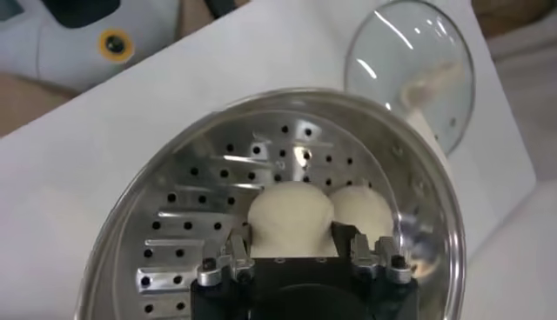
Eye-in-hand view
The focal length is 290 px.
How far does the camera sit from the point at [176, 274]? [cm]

~24.0 cm

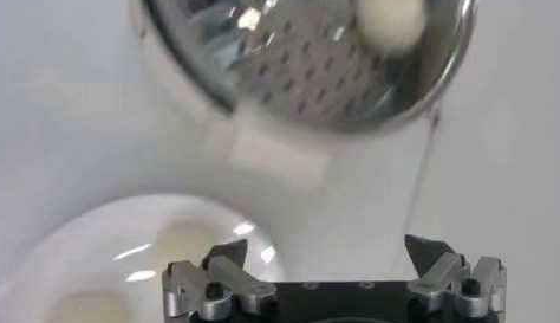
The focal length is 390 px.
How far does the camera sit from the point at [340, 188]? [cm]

~54.9 cm

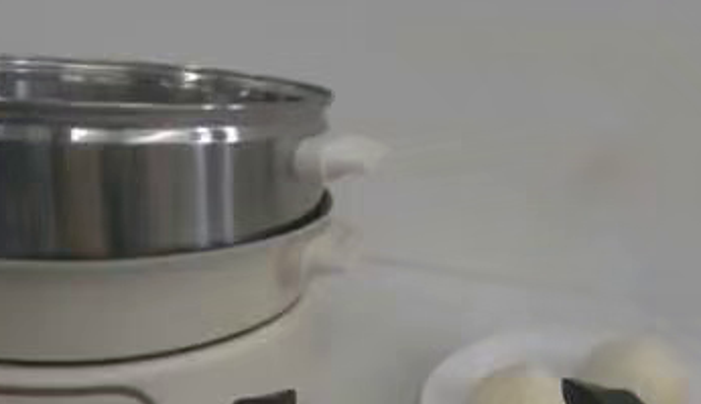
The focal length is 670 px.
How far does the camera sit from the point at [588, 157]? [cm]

~70.2 cm

